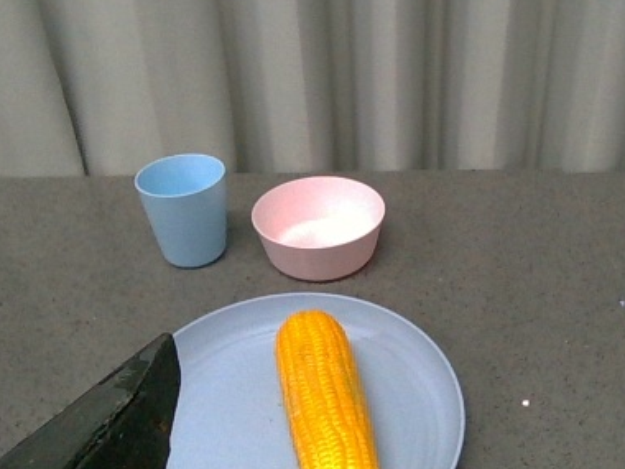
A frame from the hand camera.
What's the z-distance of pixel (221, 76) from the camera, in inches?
Approximately 28.4 in
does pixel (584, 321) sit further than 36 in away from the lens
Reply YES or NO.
NO
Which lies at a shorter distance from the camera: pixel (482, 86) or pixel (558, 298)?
Pixel (558, 298)
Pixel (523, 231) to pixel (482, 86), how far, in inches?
Approximately 6.9 in
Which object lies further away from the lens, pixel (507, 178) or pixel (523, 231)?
Pixel (507, 178)
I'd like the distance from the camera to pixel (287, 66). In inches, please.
Approximately 27.4 in
